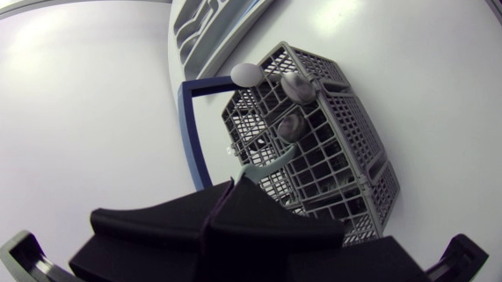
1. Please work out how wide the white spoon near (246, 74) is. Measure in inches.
Looks like 1.0 in.
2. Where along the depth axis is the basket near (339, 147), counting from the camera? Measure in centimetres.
16.0 cm, roughly.
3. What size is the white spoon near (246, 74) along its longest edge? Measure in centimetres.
3.8 cm or so.
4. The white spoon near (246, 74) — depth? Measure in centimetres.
Looks like 20.8 cm.
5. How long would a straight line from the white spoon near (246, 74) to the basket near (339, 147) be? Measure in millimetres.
Somewhere around 120 mm.
